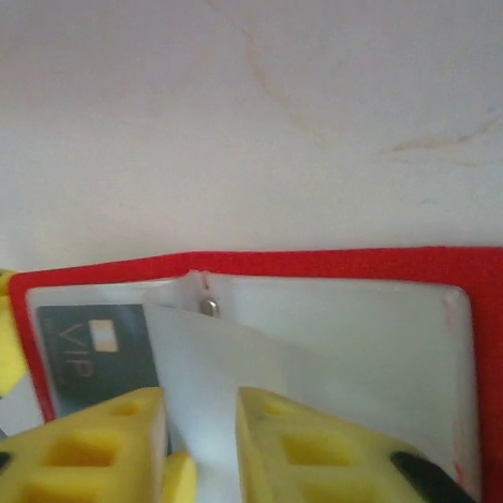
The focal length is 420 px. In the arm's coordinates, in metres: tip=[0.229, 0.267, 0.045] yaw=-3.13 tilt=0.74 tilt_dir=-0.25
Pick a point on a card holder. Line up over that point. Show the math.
Card holder: at (499, 353)
Spot straight below the gripper: (282, 351)
Error right in the image ~ 0.048 m
Error up in the image ~ 0.017 m
Image right, in the arm's axes = (cos(yaw), sin(yaw)) = (cos(-3.13), sin(-3.13)) = (-1.000, -0.012)
Image up, in the arm's axes = (-sin(yaw), cos(yaw)) = (0.012, -1.000)
Move = error right * image right + error up * image up = 0.048 * (-1.000, -0.012) + 0.017 * (0.012, -1.000) = (-0.048, -0.018) m
New position = tip + move = (0.229, 0.267) + (-0.048, -0.018) = (0.181, 0.249) m
Distance to move = sqrt((-0.048)**2 + (-0.018)**2) = 0.051 m
Lined up already (within 0.02 m)? 0.051 >= 0.02, so no
